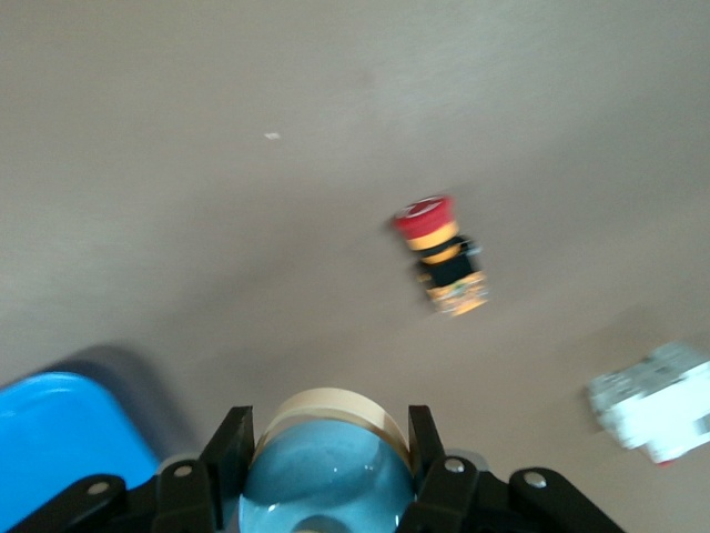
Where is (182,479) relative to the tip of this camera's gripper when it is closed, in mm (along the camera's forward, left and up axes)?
(-55, 34, 6)

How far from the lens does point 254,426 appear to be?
336mm

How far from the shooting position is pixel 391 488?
13.1 centimetres

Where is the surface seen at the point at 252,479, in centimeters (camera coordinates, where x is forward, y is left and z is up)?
(13.8, 3.4, -6.8)

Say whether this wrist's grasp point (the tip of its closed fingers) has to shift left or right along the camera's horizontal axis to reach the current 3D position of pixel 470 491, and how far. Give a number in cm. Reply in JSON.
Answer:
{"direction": "right", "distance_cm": 3.8}

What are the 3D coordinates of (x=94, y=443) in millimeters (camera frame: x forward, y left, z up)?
(327, 202, -135)

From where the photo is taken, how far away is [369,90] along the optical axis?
0.279m

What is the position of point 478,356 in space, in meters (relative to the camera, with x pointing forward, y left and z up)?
(0.333, -0.094, -0.069)

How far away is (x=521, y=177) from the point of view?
0.300 m

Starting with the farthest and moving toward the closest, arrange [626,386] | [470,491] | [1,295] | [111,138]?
1. [626,386]
2. [1,295]
3. [111,138]
4. [470,491]

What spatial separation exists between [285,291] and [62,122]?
0.590 ft

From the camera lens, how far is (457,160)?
0.295 m

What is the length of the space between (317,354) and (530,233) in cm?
18.0

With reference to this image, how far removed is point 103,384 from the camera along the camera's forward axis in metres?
0.319

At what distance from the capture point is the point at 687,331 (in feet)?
1.110

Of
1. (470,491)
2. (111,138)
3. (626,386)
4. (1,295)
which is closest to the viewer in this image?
(470,491)

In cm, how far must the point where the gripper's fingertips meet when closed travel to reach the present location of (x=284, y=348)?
16.3

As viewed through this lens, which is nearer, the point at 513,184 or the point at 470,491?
the point at 470,491

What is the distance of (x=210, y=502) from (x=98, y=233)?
0.255 metres

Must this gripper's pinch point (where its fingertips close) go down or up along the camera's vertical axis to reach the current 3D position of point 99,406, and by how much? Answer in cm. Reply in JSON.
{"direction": "down", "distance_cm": 3.4}

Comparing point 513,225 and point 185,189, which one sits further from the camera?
point 513,225

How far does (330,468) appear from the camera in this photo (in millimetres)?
130

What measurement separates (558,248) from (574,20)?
0.496 feet

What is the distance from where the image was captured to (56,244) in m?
0.291

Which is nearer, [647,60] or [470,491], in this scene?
[470,491]

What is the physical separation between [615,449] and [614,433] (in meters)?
0.017

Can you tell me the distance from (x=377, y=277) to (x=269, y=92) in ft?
0.472
